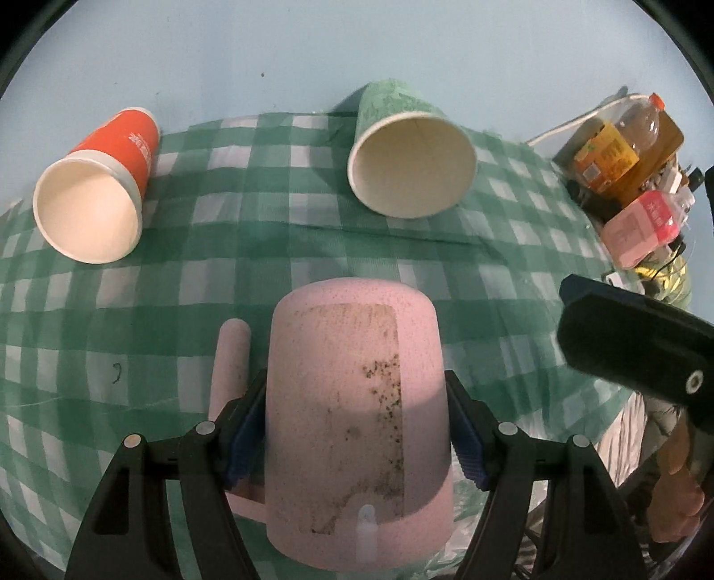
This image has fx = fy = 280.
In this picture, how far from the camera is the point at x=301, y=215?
17.8 cm.
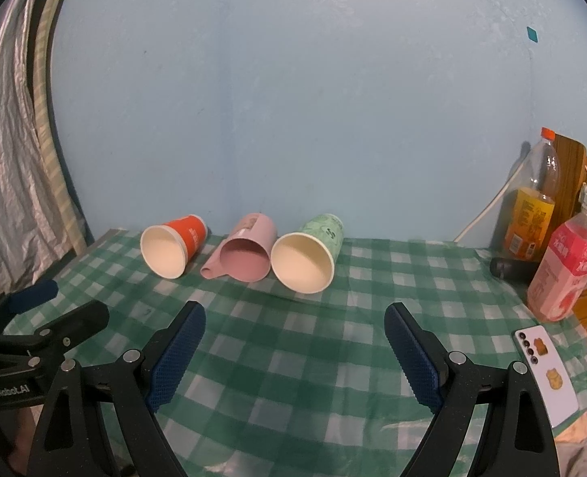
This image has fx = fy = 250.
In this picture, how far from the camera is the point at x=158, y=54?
31.3 cm.
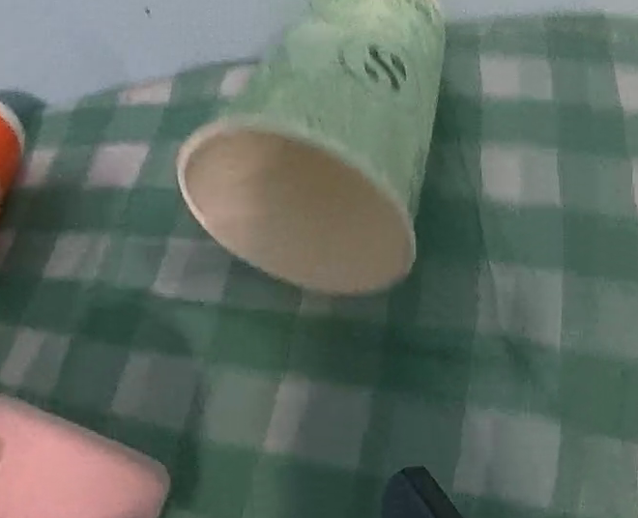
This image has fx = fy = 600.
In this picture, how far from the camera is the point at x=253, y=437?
21.1 cm.
